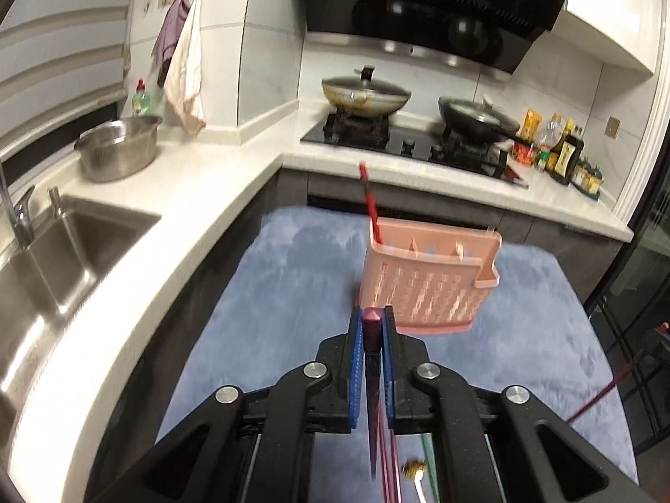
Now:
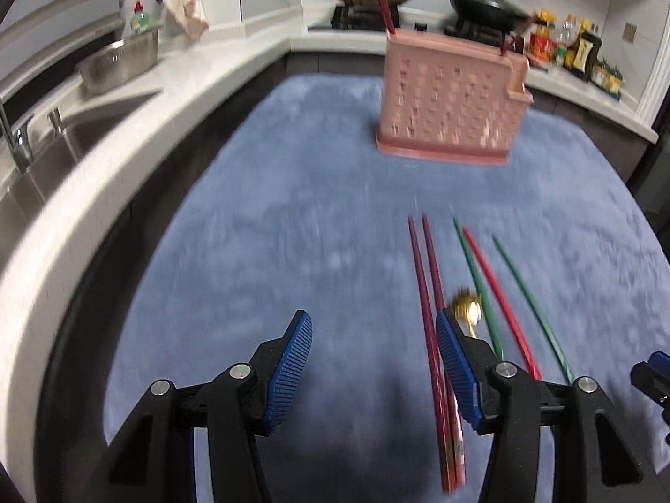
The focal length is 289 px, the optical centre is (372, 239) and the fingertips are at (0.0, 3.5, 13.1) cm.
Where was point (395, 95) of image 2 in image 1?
[374, 286]
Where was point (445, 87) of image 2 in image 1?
[418, 285]
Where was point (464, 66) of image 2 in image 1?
[436, 269]
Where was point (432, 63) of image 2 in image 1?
[407, 267]
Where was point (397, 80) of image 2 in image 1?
[377, 276]
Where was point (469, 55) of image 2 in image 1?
[441, 262]
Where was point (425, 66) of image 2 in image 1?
[401, 270]
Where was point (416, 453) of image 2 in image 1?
out of view
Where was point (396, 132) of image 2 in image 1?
[373, 312]
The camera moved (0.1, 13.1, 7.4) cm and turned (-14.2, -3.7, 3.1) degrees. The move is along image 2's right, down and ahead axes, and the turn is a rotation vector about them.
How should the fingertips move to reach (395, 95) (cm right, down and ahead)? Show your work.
In image 1: (374, 286)
Lens distortion: too large to triangulate
Depth by eye: about 29.3 cm
Right of the camera: about 2.6 cm
Down from the camera: about -16.0 cm
From the fingertips = (right, down, depth) - fingertips = (2.6, -16.0, 29.3) - (0.0, 3.5, 13.1) = (2.6, -19.5, 16.2) cm
Between the fingers? no
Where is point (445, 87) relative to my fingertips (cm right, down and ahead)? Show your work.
In image 1: (418, 285)
Lens distortion: too large to triangulate
Depth by eye: about 27.8 cm
Right of the camera: about 8.0 cm
Down from the camera: about -16.5 cm
From the fingertips = (right, down, depth) - fingertips = (8.0, -16.5, 27.8) - (0.0, 3.5, 13.1) = (8.0, -20.0, 14.7) cm
Between the fingers? no
